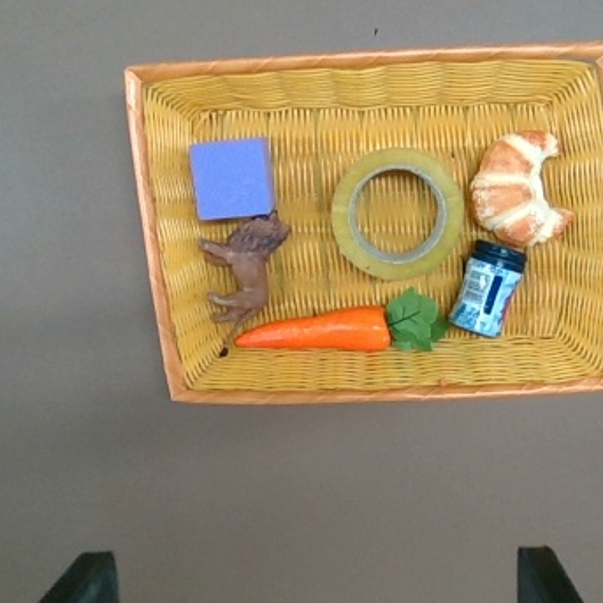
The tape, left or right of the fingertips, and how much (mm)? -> Looks like 30 mm to the right.
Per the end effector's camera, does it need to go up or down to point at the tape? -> Should be up.
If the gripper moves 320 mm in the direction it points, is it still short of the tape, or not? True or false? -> true
